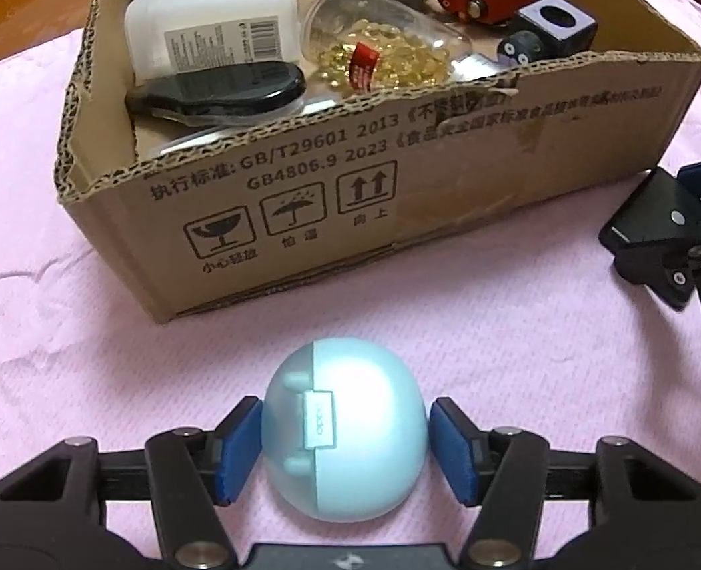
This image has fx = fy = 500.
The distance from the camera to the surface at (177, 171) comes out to 120 millimeters.
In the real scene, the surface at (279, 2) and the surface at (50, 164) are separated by 145 millimeters, point to point.
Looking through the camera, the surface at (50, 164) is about 224 millimeters away.
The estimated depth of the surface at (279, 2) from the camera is 197 millimeters.
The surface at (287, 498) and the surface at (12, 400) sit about 121 millimeters from each other.
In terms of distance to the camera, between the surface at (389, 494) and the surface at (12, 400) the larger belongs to the surface at (12, 400).
